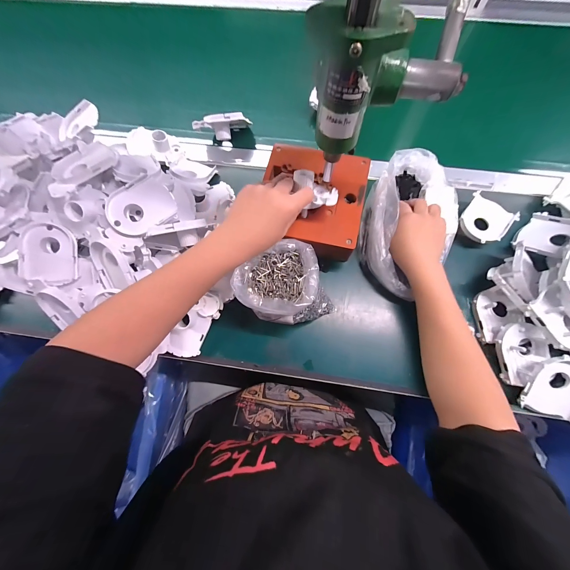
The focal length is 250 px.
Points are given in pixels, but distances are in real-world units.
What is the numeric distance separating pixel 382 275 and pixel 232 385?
37.4cm

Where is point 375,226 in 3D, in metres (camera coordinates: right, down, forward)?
(0.135, -0.087, 0.370)

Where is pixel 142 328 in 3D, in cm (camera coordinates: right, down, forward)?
(-14.3, 4.3, 25.1)

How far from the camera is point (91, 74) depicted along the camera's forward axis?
3.032 feet

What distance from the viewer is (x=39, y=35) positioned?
0.80m

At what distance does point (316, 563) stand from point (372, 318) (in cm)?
27.6

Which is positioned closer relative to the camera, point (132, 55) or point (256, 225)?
point (256, 225)

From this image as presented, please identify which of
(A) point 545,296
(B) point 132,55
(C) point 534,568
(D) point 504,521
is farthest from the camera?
(B) point 132,55

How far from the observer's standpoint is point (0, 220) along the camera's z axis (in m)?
0.34

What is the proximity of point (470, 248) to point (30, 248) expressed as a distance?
0.67 meters

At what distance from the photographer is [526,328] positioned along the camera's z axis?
334 mm

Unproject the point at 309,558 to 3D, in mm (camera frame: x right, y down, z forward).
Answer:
(16, 181, 164)

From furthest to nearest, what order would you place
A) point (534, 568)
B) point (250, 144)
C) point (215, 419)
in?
point (250, 144)
point (215, 419)
point (534, 568)

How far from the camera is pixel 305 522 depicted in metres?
0.18

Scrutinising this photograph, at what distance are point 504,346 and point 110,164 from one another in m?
0.59

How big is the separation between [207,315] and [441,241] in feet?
1.15

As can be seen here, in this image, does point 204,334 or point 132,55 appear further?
point 132,55

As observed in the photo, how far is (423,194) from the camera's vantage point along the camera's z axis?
0.40 meters

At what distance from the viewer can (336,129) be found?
9.15 inches

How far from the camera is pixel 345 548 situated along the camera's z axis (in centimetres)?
16.9

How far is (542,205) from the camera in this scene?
398mm

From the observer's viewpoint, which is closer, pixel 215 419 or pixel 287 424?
pixel 287 424

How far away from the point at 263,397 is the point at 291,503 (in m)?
0.18
